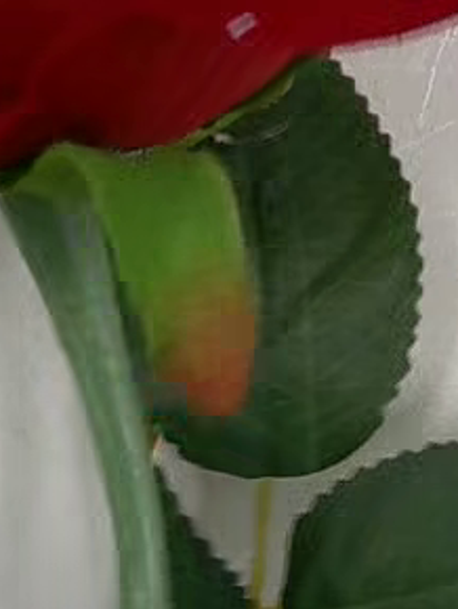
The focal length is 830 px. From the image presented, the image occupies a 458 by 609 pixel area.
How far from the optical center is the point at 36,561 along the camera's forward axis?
0.133 meters

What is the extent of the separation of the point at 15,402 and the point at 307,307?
0.155ft

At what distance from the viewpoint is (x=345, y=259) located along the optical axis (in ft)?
0.377

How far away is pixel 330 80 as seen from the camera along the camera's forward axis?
0.369 feet

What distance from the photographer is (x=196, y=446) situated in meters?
0.121

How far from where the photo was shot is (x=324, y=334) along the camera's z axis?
116 millimetres

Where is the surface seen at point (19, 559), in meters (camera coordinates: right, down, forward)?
(-0.033, 0.040, 0.133)

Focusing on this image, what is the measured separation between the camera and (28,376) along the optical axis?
0.414 ft

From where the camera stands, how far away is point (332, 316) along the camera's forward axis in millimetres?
116

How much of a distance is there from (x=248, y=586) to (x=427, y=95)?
3.14 inches

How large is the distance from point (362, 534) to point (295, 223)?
0.150ft

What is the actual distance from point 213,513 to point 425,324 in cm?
4.4

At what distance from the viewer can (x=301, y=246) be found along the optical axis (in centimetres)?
11.4

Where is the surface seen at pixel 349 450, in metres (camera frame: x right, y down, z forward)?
(0.018, 0.021, 0.124)

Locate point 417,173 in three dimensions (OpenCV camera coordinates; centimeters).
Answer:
(2.7, -1.9, 11.9)

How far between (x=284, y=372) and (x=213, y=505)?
1.05 inches

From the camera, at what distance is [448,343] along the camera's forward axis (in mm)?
124
